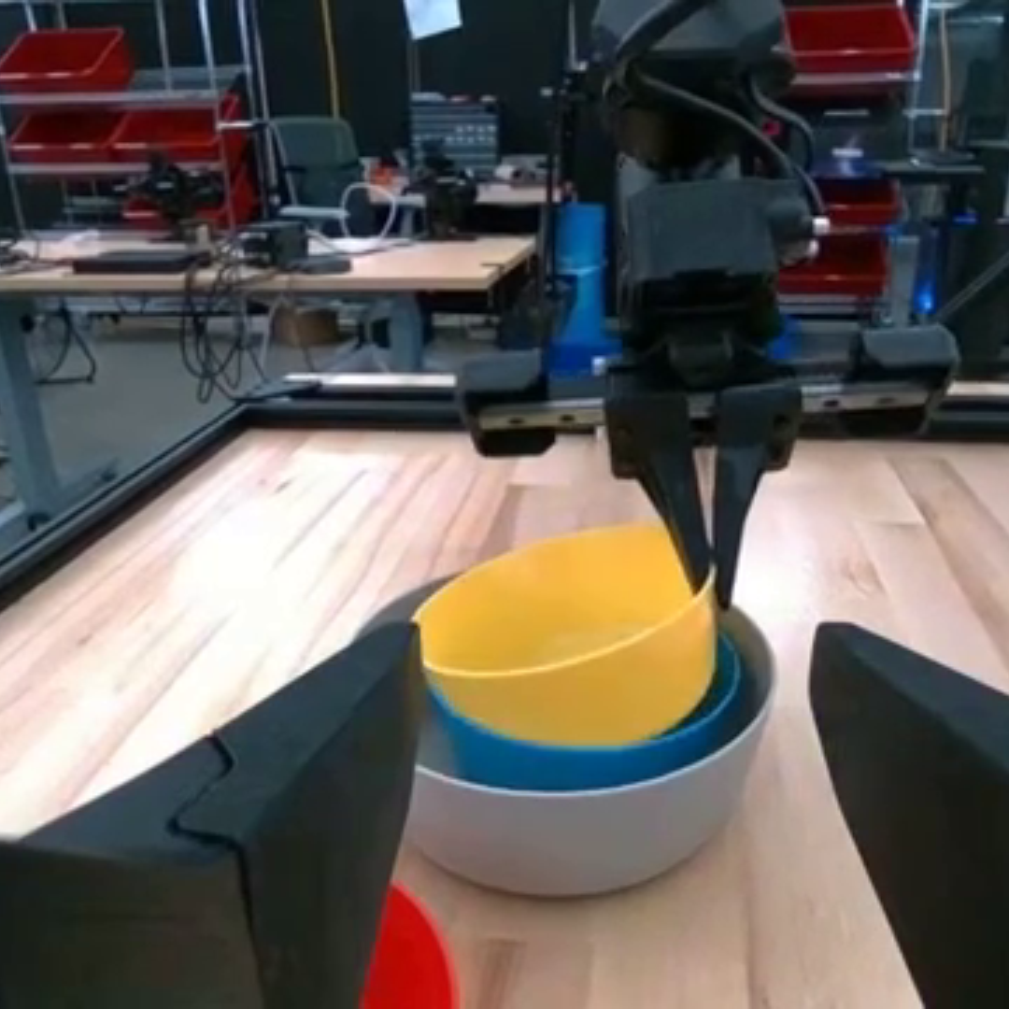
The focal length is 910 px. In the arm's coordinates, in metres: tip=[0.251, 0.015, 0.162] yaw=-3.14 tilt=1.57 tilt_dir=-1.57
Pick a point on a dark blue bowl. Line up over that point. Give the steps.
Dark blue bowl: pixel (497, 760)
Spot straight below the gripper: below the picture
Gap right in the picture ≈ -0.025 m
Gap up in the picture ≈ 0.156 m
Picture right, in the arm's axes = (cos(yaw), sin(yaw)) = (cos(-3.14), sin(-3.14)) = (-1.000, -0.002)
Picture up, in the arm's axes = (-sin(yaw), cos(yaw)) = (0.002, -1.000)
Move = gap right × picture right + gap up × picture up = -0.025 × (-1.000, -0.002) + 0.156 × (0.002, -1.000) = (0.025, -0.156) m
Goal = tip + move = (0.251, 0.015) + (0.025, -0.156) = (0.276, -0.141) m
Distance to move = √(0.025² + (-0.156)²) = 0.158 m
Already lined up (within 0.02 m)? 0.158 ≥ 0.02, so no
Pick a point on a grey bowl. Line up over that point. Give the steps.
Grey bowl: pixel (528, 842)
Spot straight below the gripper: below the picture
Gap right in the picture ≈ -0.015 m
Gap up in the picture ≈ 0.134 m
Picture right, in the arm's axes = (cos(yaw), sin(yaw)) = (cos(-3.14), sin(-3.14)) = (-1.000, -0.002)
Picture up, in the arm's axes = (-sin(yaw), cos(yaw)) = (0.002, -1.000)
Move = gap right × picture right + gap up × picture up = -0.015 × (-1.000, -0.002) + 0.134 × (0.002, -1.000) = (0.015, -0.134) m
Goal = tip + move = (0.251, 0.015) + (0.015, -0.134) = (0.266, -0.119) m
Distance to move = √(0.015² + (-0.134)²) = 0.135 m
Already lined up (within 0.02 m)? 0.135 ≥ 0.02, so no
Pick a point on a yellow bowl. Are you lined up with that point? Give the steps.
Yellow bowl: pixel (567, 632)
Spot straight below the gripper: below the picture
Gap right in the picture ≈ 0.000 m
Gap up in the picture ≈ 0.247 m
Picture right, in the arm's axes = (cos(yaw), sin(yaw)) = (cos(-3.14), sin(-3.14)) = (-1.000, -0.002)
Picture up, in the arm's axes = (-sin(yaw), cos(yaw)) = (0.002, -1.000)
Move = gap right × picture right + gap up × picture up = 0.000 × (-1.000, -0.002) + 0.247 × (0.002, -1.000) = (0.000, -0.247) m
Goal = tip + move = (0.251, 0.015) + (0.000, -0.247) = (0.251, -0.232) m
Distance to move = √(0.000² + (-0.247)²) = 0.247 m
Lined up (within 0.02 m)? 0.247 ≥ 0.02, so no
